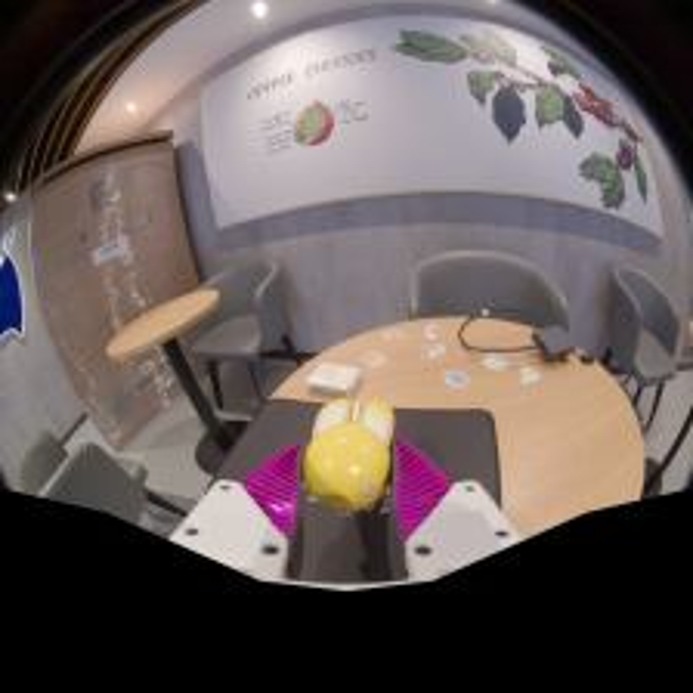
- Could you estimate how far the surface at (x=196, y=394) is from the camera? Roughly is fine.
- That's 110 cm.
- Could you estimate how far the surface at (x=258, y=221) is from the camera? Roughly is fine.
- That's 147 cm.
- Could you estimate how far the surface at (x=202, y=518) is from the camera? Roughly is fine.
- That's 7 cm.
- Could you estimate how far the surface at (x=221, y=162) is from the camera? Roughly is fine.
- That's 125 cm.
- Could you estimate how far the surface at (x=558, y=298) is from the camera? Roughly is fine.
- That's 73 cm.
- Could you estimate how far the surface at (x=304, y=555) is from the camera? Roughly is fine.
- That's 18 cm.
